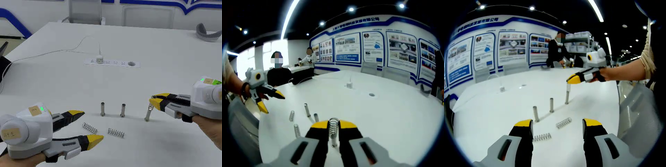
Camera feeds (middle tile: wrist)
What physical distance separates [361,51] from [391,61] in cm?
97.6

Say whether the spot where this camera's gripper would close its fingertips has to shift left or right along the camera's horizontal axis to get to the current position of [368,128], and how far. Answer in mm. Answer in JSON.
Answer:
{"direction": "right", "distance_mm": 108}

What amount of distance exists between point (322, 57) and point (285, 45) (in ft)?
8.492

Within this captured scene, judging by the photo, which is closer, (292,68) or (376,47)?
(376,47)

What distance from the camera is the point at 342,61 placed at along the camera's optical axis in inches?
106.35

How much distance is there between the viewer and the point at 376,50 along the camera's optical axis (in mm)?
1628

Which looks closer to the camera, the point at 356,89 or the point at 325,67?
the point at 356,89

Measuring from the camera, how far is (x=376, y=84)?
0.563 metres

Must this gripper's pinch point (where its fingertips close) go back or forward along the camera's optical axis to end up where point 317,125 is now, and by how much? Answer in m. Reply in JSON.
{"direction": "back", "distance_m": 0.044}

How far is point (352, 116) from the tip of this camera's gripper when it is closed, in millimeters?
150

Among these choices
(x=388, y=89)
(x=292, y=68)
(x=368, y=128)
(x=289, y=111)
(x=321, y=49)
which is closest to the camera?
(x=368, y=128)

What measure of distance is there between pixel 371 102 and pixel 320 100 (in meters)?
0.258

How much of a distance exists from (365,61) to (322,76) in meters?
1.719

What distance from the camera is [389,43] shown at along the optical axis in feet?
4.127

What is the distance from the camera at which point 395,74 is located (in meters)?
0.679

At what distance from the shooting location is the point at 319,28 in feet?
10.348

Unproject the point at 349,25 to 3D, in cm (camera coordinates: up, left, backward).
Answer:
(214.0, -54.4, -189.8)

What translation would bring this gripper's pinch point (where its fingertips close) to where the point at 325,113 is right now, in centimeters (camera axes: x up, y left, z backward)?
(-4.7, 3.7, -15.0)

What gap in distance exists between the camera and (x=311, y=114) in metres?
0.267

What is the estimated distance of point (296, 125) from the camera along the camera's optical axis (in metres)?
0.198

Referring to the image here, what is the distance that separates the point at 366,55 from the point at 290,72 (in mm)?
2039

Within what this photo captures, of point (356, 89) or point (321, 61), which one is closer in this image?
point (356, 89)

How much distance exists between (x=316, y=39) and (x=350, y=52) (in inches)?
101.99

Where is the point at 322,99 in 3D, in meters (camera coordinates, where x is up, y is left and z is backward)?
(-0.069, 0.060, -0.379)

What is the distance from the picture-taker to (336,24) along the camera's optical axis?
227.0 centimetres

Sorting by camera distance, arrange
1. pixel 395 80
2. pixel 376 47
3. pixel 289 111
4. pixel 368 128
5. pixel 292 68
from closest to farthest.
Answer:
pixel 368 128 < pixel 289 111 < pixel 395 80 < pixel 376 47 < pixel 292 68

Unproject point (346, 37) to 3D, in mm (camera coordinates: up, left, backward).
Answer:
(1742, -438, -2186)
